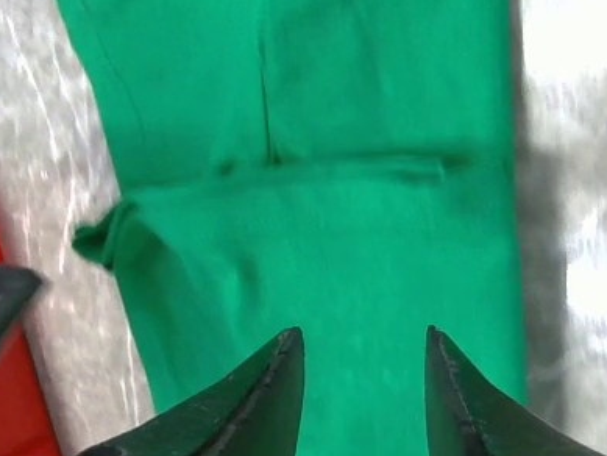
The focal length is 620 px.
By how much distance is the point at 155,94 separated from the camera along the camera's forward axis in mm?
288

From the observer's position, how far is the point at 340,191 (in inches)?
8.44

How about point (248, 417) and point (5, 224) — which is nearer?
point (248, 417)

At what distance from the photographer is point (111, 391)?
43.7 cm

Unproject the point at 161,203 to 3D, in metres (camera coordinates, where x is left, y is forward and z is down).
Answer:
(0.060, 0.276, -0.010)

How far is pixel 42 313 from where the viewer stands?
1.566 ft

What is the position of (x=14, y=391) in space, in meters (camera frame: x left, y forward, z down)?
(0.227, 0.508, 0.130)

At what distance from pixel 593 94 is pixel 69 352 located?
414 millimetres

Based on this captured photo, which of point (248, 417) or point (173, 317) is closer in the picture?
point (248, 417)

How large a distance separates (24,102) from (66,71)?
62 millimetres

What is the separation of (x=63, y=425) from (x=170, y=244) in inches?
12.35

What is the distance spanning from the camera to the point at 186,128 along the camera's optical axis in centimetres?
27.6

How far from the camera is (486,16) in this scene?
173 mm

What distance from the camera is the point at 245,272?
0.249 meters

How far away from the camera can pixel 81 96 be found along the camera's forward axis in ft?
1.155

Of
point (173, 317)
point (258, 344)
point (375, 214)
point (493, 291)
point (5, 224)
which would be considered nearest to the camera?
point (493, 291)

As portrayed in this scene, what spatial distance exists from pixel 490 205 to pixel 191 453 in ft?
0.439

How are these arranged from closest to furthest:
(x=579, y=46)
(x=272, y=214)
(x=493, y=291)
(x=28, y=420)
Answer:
(x=579, y=46)
(x=493, y=291)
(x=272, y=214)
(x=28, y=420)

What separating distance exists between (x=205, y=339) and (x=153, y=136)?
9.9 cm

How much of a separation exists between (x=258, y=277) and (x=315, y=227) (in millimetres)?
38

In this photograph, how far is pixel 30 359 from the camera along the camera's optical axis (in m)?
0.520

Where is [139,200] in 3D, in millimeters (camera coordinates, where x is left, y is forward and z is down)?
(71, 283, -12)

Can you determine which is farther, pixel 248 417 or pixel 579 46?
pixel 579 46
